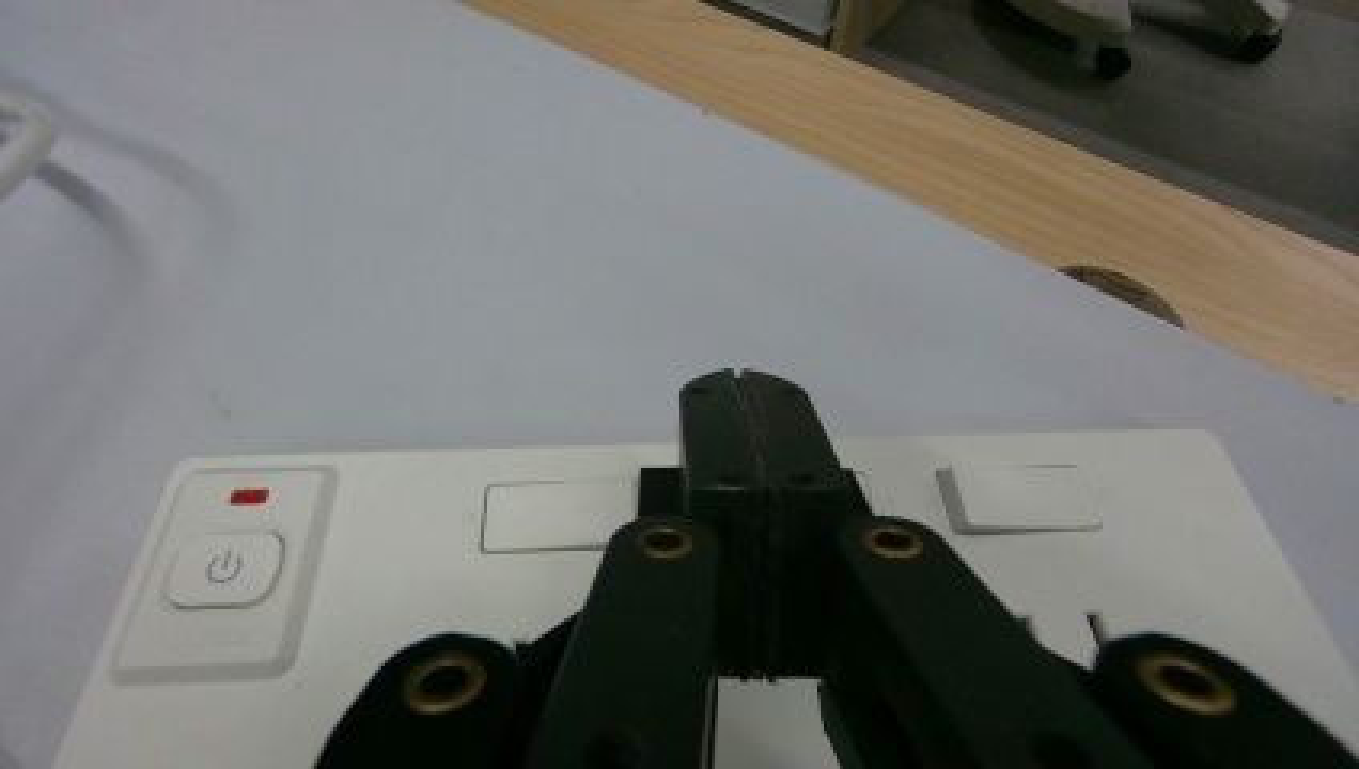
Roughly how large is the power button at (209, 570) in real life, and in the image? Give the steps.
True size ≈ 1.8 cm
Edge pixels: (171, 570), (277, 570)
Apparent size = 277 − 171 = 106 px
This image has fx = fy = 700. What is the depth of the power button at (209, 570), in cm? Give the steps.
Distance from the camera = focal length × true size ÷ apparent size = 700 × 1.8 ÷ 106 = 11.9 cm
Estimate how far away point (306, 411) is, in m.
0.170
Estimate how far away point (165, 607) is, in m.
0.118
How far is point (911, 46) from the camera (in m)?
1.446
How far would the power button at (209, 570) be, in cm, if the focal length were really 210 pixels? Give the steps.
Distance from the camera = focal length × true size ÷ apparent size = 210 × 1.8 ÷ 106 = 3.6 cm
